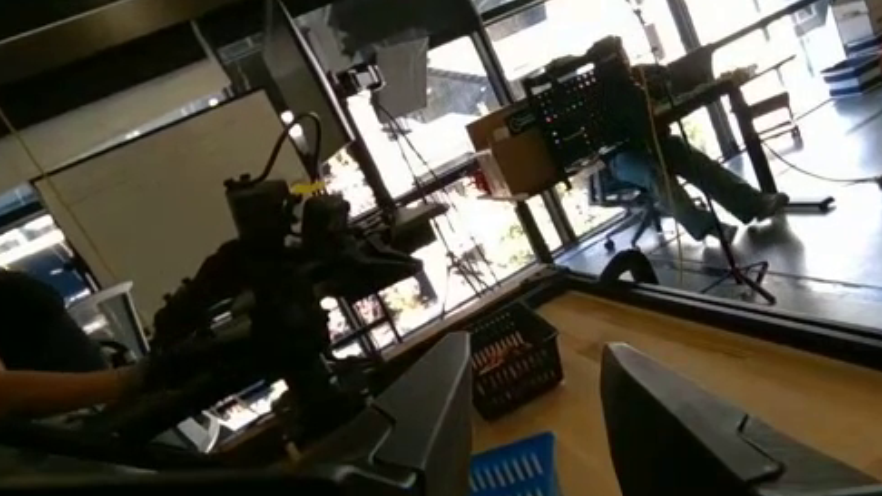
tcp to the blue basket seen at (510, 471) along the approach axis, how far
~9.0in
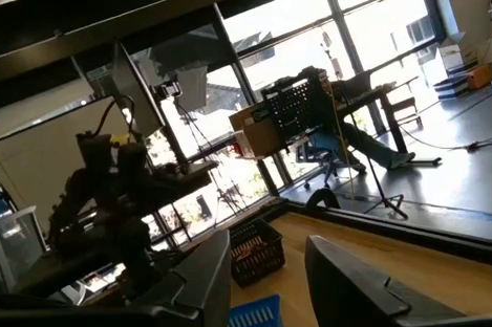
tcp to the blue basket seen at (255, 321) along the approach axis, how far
~8.8in
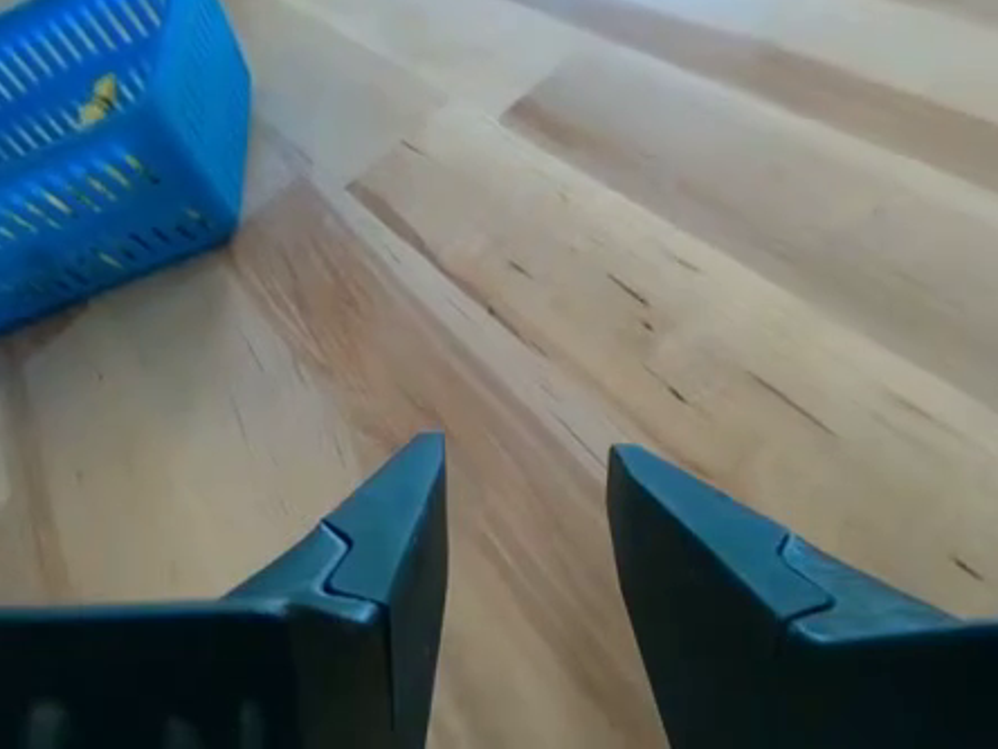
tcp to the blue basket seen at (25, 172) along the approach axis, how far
~4.0in
